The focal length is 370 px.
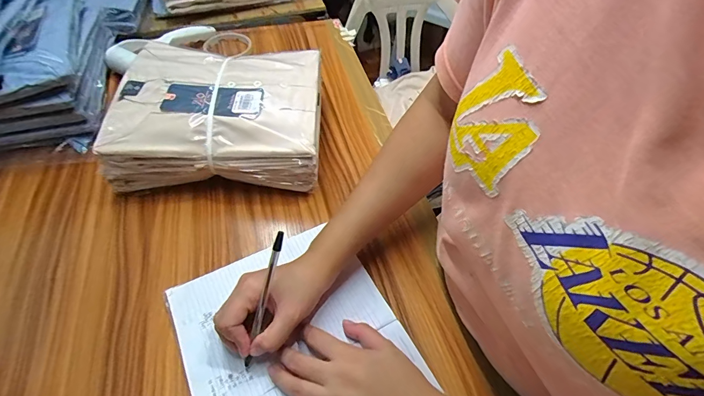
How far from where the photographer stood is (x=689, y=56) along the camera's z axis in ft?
0.445

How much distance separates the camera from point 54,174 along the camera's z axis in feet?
1.628

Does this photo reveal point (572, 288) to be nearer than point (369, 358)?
Yes

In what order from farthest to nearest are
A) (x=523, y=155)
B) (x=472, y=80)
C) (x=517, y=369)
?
(x=517, y=369)
(x=472, y=80)
(x=523, y=155)

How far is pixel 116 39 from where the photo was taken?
662mm

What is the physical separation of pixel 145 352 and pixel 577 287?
380 mm

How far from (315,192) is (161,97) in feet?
0.727

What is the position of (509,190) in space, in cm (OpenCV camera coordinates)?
(8.3, -0.4, 19.7)

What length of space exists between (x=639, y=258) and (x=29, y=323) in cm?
50.2

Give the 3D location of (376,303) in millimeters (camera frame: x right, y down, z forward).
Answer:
(26, 112, 396)

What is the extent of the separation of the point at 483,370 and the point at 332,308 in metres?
0.159

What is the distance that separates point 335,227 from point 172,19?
60.7 centimetres

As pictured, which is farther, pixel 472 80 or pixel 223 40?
pixel 223 40

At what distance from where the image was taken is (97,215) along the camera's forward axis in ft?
1.517

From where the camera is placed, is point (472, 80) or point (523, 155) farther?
point (472, 80)

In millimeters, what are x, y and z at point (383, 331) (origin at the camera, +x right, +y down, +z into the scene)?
(31, 134, 373)

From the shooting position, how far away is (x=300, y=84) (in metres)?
0.484

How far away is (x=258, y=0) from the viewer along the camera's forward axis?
30.34 inches

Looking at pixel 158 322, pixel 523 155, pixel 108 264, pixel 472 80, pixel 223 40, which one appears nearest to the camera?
pixel 523 155

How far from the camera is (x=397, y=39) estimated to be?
3.895 ft

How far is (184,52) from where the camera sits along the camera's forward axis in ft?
1.716

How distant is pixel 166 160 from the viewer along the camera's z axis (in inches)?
17.30

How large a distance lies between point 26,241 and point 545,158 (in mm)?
544
